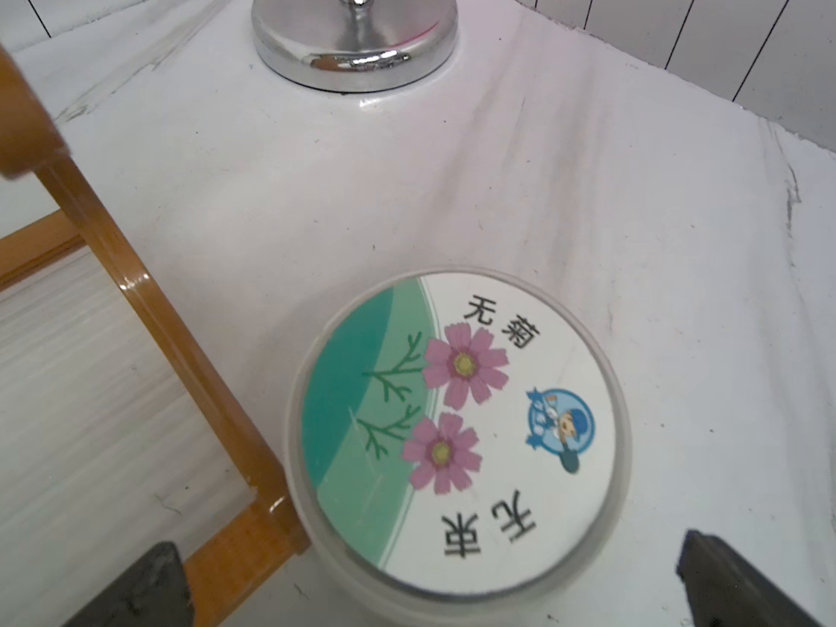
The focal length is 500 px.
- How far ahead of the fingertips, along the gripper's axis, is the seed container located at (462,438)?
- 2.2 centimetres in the pointing direction.
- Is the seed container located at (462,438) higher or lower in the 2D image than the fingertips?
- In the 2D image, the seed container located at (462,438) appears higher than the fingertips.
